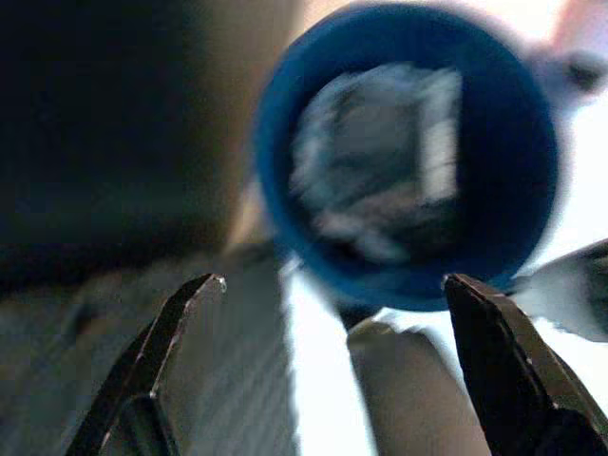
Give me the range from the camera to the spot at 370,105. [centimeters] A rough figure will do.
46
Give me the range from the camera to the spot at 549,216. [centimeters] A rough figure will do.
37
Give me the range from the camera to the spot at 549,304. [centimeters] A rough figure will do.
34
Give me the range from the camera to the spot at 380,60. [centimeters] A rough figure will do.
45
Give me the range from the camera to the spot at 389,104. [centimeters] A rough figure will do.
47
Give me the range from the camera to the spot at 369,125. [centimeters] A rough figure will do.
46
